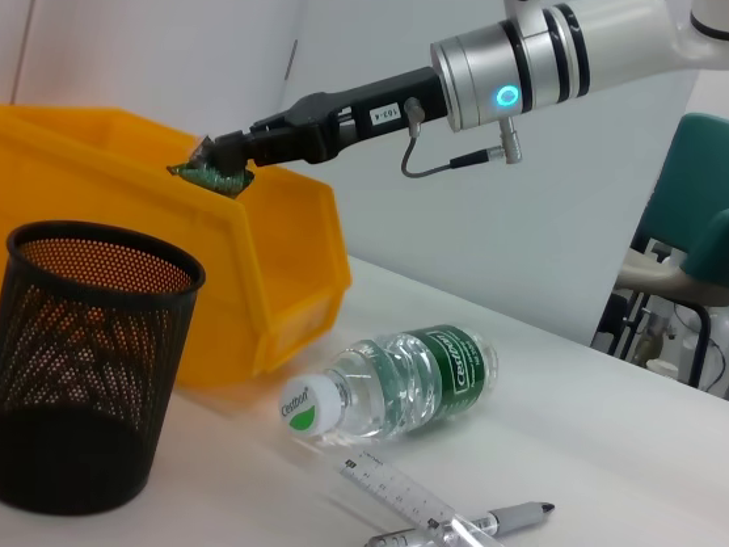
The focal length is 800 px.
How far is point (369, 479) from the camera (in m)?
0.41
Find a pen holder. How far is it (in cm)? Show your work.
Location: (78, 378)
Opposite edges: (58, 514), (113, 227)
Apparent size = sqrt((113 - 58)^2 + (514 - 227)^2) = 292 px
Actual size ≈ 13.0 cm
Distance from the camera = focal length * actual size / apparent size = 800 * 13.0 / 292 = 35.6 cm
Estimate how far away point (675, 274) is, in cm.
139.9
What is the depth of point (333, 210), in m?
0.56
